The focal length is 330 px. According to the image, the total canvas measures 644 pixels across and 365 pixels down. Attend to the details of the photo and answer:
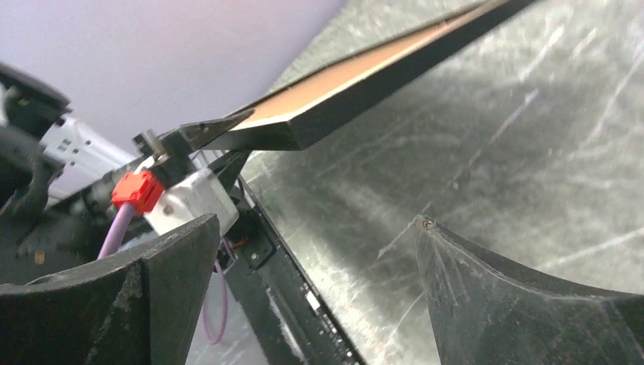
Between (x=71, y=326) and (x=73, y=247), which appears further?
(x=73, y=247)

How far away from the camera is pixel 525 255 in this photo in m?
0.385

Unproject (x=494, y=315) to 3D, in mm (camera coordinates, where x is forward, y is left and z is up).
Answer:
(77, -39, -32)

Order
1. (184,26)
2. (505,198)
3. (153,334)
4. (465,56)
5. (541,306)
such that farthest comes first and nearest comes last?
(184,26), (465,56), (505,198), (153,334), (541,306)

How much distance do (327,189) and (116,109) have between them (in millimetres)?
474

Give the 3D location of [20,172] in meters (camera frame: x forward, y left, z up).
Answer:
(0.225, 0.213, 0.006)

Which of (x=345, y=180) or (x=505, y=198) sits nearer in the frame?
(x=505, y=198)

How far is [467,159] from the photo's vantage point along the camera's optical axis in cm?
47.0

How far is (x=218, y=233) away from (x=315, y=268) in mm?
394

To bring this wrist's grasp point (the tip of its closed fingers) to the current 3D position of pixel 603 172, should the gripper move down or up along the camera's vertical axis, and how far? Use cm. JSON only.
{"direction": "up", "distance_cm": 2.9}

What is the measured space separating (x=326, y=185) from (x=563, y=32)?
0.426m

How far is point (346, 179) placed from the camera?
56.7 centimetres

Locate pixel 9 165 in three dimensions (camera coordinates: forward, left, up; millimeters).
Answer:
(221, 216, 11)

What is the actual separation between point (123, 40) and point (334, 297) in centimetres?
60.4

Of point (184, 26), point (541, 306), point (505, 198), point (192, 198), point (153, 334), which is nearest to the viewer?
point (541, 306)

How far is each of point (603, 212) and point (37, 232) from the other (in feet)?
1.704

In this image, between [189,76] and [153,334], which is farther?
[189,76]

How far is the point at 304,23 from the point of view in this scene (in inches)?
30.94

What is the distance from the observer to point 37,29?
1.782ft

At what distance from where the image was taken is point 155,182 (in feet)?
0.609

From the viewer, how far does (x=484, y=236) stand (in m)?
0.417

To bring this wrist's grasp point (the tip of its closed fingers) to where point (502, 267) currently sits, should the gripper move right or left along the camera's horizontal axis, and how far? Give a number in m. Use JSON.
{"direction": "right", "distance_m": 0.052}

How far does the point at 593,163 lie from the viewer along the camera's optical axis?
0.388 m

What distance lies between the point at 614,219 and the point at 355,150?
362mm

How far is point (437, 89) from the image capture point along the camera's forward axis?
54.7 centimetres

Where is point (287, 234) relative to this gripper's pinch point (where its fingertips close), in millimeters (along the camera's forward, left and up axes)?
(434, 66, -76)

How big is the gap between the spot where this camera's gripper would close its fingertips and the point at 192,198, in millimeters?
91
